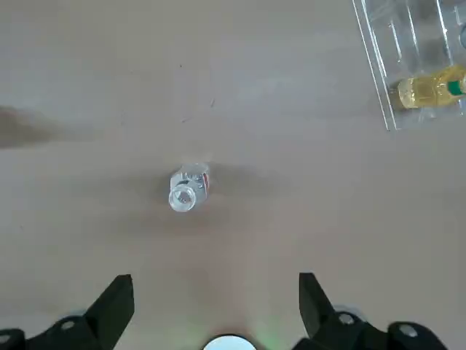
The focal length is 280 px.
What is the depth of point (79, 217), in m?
0.64
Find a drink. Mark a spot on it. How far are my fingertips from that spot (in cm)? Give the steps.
Where the fingertips would meet: at (218, 275), depth ≈ 15.6 cm
Drink: at (439, 89), depth ≈ 47.3 cm
Forward = object depth - fingertip depth = 47.3 - 15.6 = 31.7 cm
Right of the fingertips ≈ 35.6 cm
Down from the fingertips ≈ -20.2 cm
Distance = √(forward² + right² + down²) = √(31.7² + 35.6² + (-20.2)²) = 51.8 cm
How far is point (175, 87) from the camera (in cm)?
58.9
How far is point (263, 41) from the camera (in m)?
0.57
